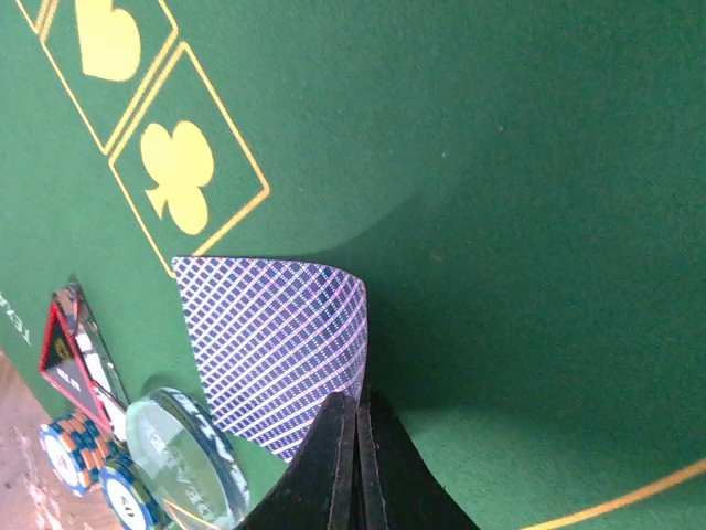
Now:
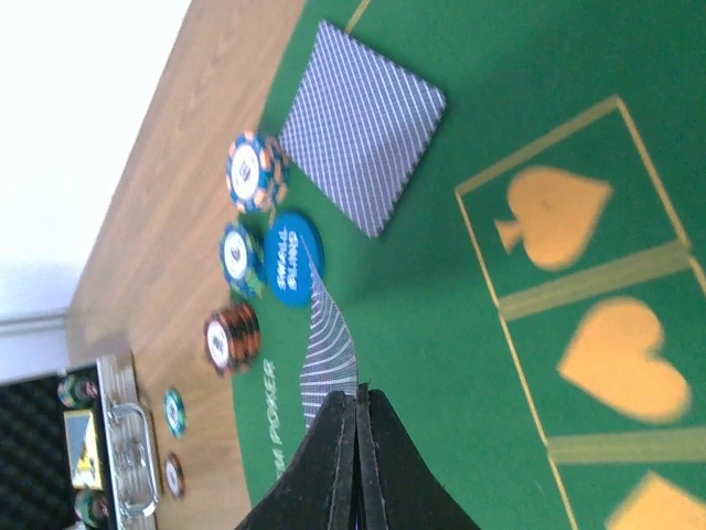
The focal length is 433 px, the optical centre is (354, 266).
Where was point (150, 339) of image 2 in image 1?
out of view
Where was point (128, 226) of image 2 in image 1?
out of view
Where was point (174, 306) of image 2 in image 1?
out of view
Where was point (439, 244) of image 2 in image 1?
out of view
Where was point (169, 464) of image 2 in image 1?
out of view
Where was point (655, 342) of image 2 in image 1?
out of view
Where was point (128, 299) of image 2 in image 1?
out of view
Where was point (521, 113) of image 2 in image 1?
out of view
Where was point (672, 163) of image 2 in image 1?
out of view
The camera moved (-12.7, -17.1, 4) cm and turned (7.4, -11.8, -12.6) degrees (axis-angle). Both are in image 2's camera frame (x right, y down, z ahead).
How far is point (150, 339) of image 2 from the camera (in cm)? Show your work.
In image 1: out of view, so can't triangulate
Estimated depth ≈ 41.1 cm
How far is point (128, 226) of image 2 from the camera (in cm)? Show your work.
In image 1: out of view, so can't triangulate
Estimated depth ≈ 43.9 cm
